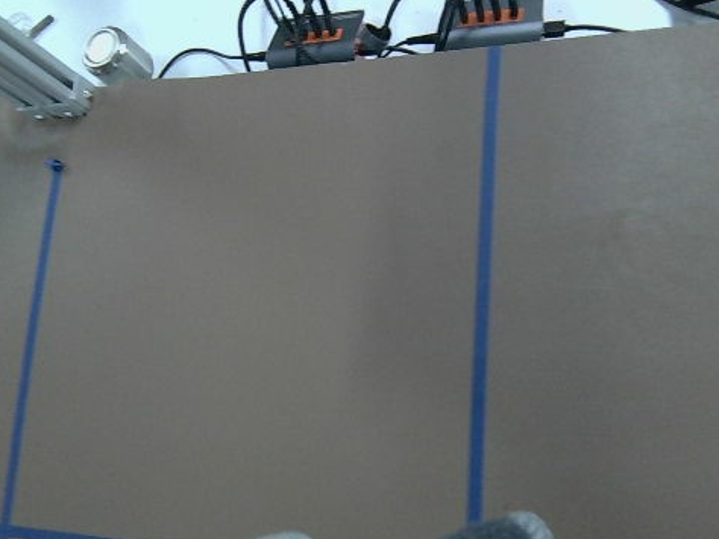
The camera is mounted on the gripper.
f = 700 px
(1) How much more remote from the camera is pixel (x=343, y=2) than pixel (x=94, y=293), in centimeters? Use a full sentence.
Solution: With pixel (x=94, y=293) set to zero depth, pixel (x=343, y=2) sits at 10.5 cm.
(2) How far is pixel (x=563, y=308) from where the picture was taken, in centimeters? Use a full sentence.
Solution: In camera coordinates, pixel (x=563, y=308) has a depth of 48.1 cm.
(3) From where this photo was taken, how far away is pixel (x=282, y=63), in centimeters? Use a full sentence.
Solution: From where the picture was taken, pixel (x=282, y=63) is about 65.9 cm away.
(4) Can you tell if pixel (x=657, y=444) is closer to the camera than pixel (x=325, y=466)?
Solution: yes
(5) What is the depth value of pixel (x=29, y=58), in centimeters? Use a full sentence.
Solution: As far as I can tell, pixel (x=29, y=58) is 59.2 cm from the camera.
